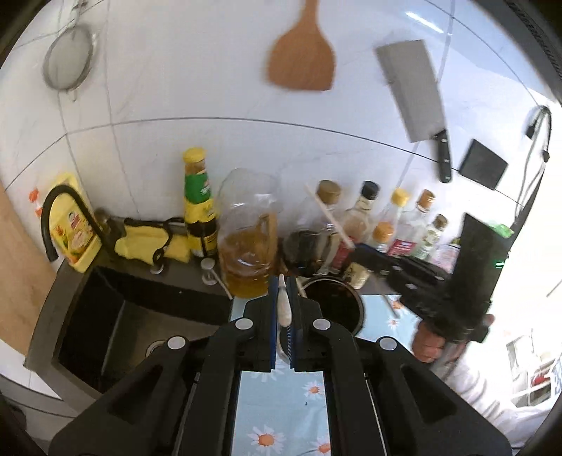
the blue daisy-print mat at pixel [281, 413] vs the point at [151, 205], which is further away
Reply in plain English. Of the blue daisy-print mat at pixel [281, 413] and the point at [151, 205], the camera is farther from the point at [151, 205].
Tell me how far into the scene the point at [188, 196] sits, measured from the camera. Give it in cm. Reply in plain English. The distance from the camera to the point at [188, 196] comes out to 35.4 cm.
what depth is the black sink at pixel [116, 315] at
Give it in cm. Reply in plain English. The z-distance from the camera to the black sink at pixel [116, 315] is 48.4 cm.
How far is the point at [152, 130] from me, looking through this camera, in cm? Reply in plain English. The depth of the point at [152, 130] is 32.6 cm.
